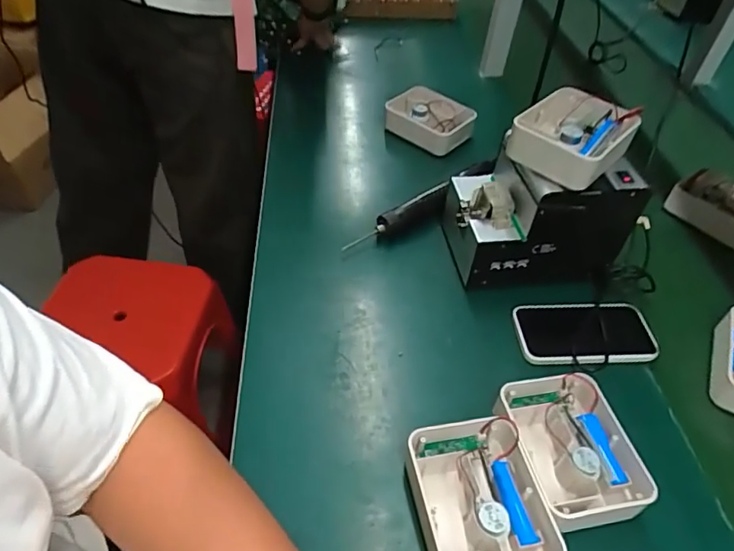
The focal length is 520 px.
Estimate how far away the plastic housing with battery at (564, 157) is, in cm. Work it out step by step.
Edge pixels: (524, 111), (618, 159)
True size across the line of sight ≈ 11.4 cm
Size in pixels = √((618 − 524)² + (159 − 111)²) = 106 px
Distance = focal length × true size ÷ size in pixels = 520 × 11.4 ÷ 106 = 55.9 cm
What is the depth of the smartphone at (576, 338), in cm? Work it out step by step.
Edge pixels: (517, 337), (652, 333)
True size across the line of sight ≈ 15.2 cm
Size in pixels = √((652 − 517)² + (337 − 333)²) = 135 px
Distance = focal length × true size ÷ size in pixels = 520 × 15.2 ÷ 135 = 58.5 cm
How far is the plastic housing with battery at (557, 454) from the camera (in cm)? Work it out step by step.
Edge pixels: (535, 379), (617, 522)
True size across the line of sight ≈ 15.1 cm
Size in pixels = √((617 − 535)² + (522 − 379)²) = 165 px
Distance = focal length × true size ÷ size in pixels = 520 × 15.1 ÷ 165 = 47.6 cm
